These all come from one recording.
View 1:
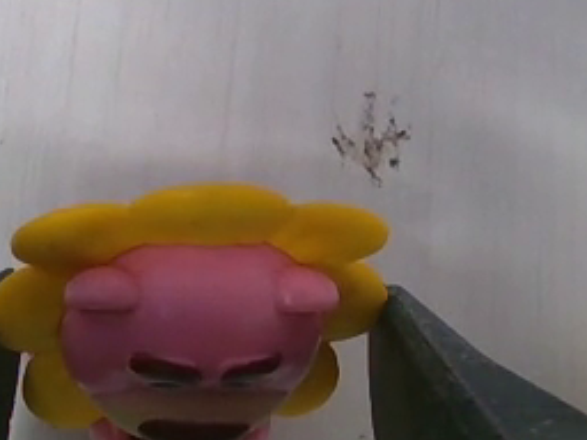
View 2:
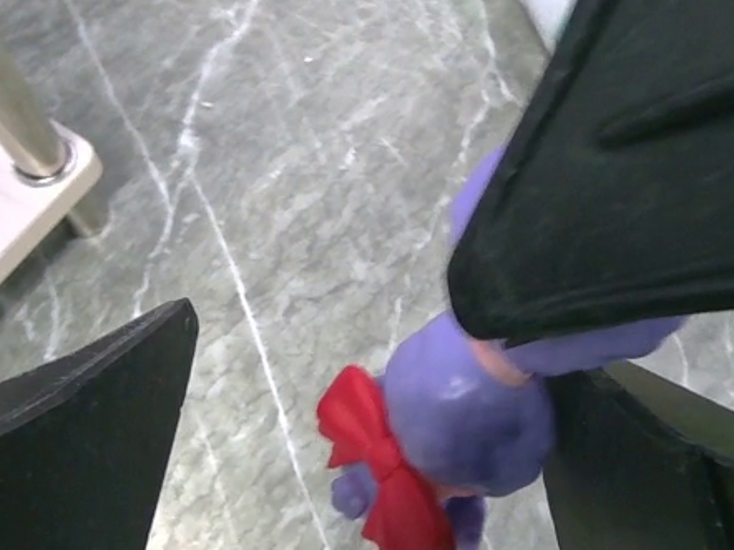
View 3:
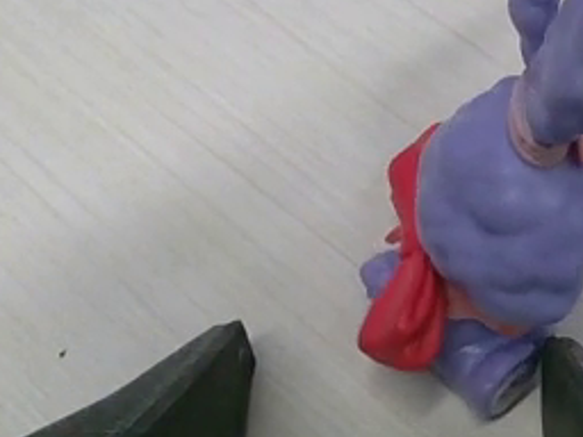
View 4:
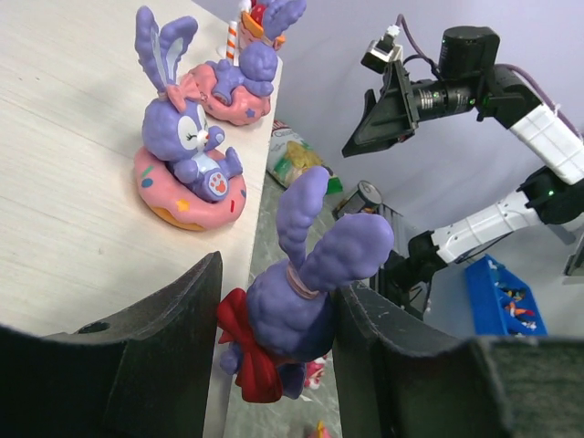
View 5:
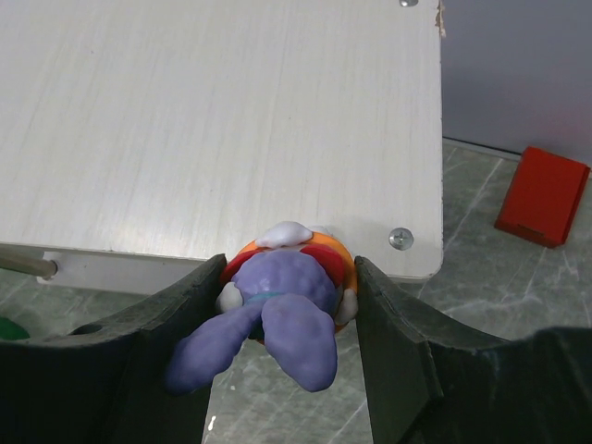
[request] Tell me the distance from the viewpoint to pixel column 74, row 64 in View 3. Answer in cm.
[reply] approximately 19.6 cm
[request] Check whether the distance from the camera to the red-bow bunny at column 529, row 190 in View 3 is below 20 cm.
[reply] yes
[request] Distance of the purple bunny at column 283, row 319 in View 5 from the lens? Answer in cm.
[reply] approximately 8.9 cm
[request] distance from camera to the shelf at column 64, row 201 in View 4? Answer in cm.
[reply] approximately 15.9 cm
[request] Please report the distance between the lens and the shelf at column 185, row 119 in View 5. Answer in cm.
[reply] approximately 22.5 cm
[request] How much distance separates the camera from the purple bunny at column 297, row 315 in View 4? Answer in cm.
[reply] approximately 11.8 cm
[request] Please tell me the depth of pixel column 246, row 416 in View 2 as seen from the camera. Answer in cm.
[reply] approximately 35.1 cm
